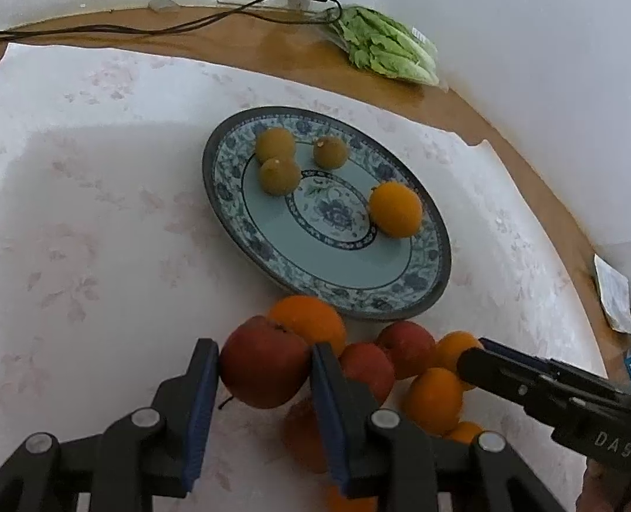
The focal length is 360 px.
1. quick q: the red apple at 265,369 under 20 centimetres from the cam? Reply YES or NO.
YES.
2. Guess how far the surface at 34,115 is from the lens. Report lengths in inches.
Roughly 6.7 inches.
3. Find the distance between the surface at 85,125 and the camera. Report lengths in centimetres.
Roughly 18.6 centimetres.
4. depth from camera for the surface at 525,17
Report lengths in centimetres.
Roughly 49.6 centimetres.
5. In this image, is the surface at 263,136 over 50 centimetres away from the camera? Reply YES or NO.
NO.
